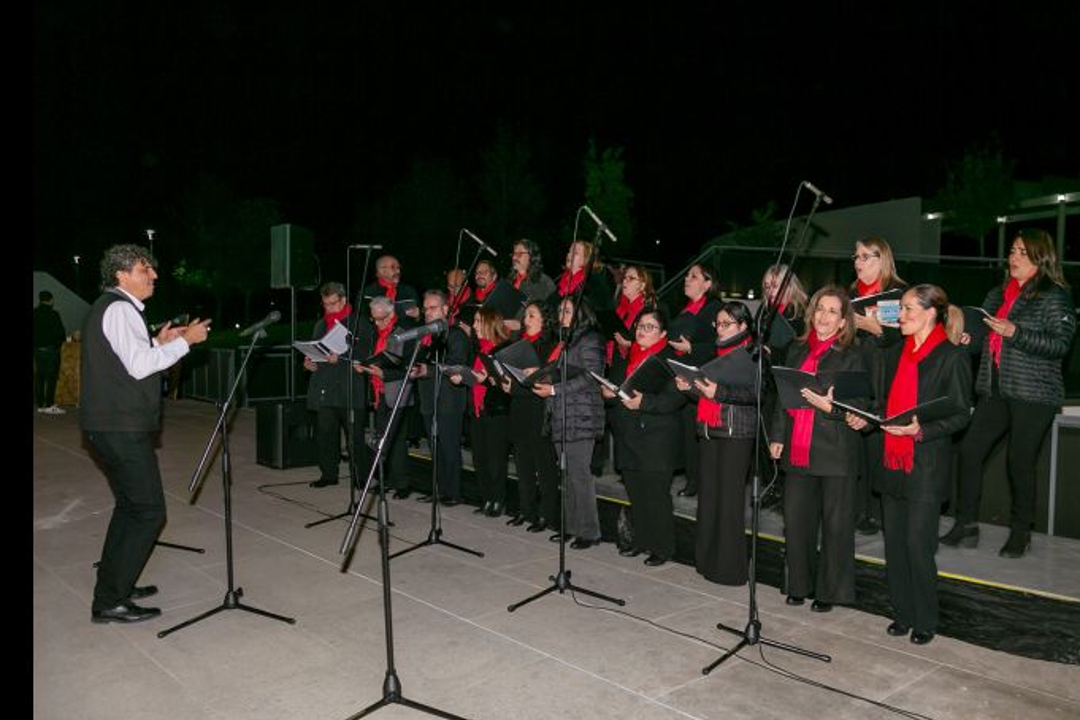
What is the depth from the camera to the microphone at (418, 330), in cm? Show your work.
Opposite edges: (390, 340), (447, 323)
True span across the line of sight ≈ 26.9 cm
Apparent span = √((447 − 390)² + (340 − 323)²) = 59 px
Focal length ≈ 830 px
Distance from the camera = focal length × true span / apparent span = 830 × 26.9 / 59 = 378.4 cm
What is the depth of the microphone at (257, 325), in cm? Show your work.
Opposite edges: (241, 337), (279, 311)
True span across the line of sight ≈ 23.5 cm
Apparent span = √((279 − 241)² + (337 − 311)²) = 46 px
Distance from the camera = focal length × true span / apparent span = 830 × 23.5 / 46 = 424.0 cm
